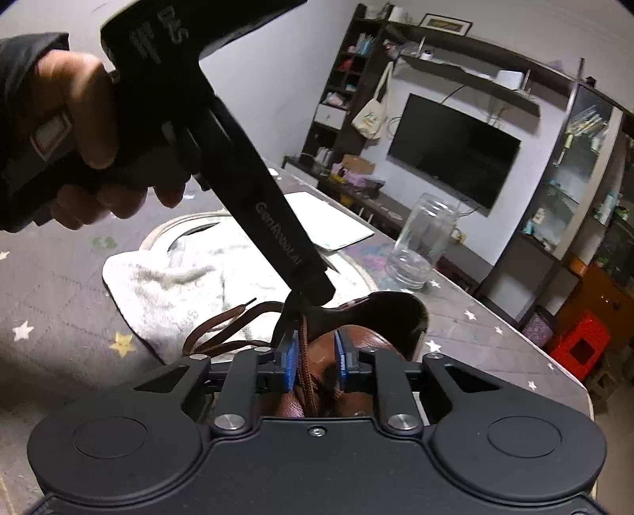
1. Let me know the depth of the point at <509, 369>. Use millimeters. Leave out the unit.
340
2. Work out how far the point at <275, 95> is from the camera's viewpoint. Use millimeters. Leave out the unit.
2006
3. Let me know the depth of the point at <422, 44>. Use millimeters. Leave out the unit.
1746
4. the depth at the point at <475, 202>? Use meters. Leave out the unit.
1.982
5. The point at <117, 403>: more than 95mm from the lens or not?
No.
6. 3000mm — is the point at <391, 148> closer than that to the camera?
Yes.
